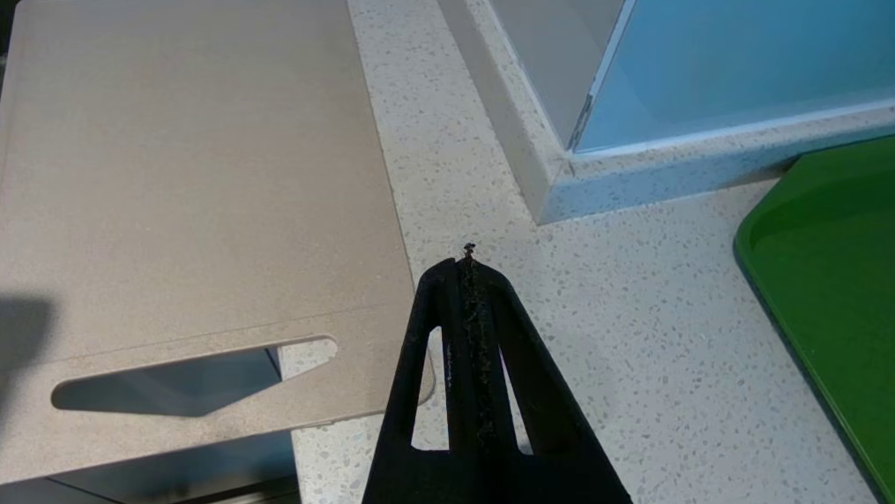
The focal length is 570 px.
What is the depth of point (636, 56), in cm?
27.0
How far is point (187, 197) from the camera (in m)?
0.340
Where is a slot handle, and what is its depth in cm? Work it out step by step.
Position in the image: (190, 386)
Opposite edges: (60, 410), (281, 372)
Apparent size = √((281 - 60)² + (410 - 372)²) = 224 px
Actual size ≈ 11.5 cm
Distance from the camera = focal length × actual size / apparent size = 570 × 11.5 / 224 = 29.3 cm
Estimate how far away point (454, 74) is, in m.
0.406
